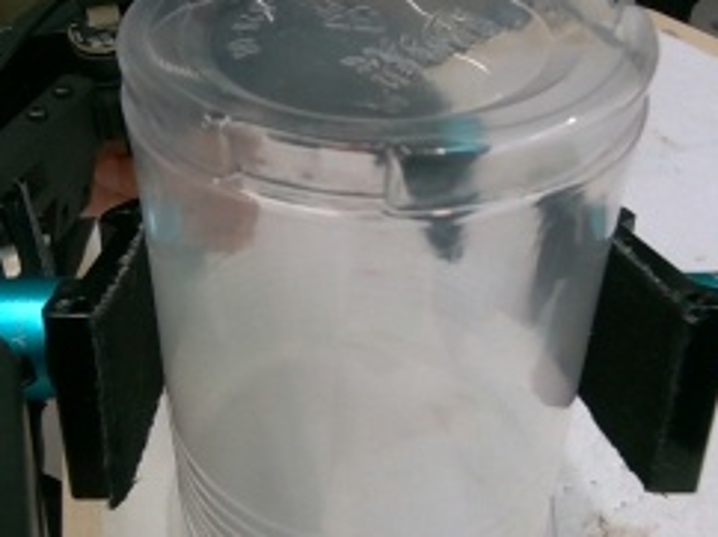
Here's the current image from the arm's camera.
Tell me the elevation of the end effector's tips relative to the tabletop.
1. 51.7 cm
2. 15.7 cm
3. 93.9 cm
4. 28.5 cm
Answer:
2
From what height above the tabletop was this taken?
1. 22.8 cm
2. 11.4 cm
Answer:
1
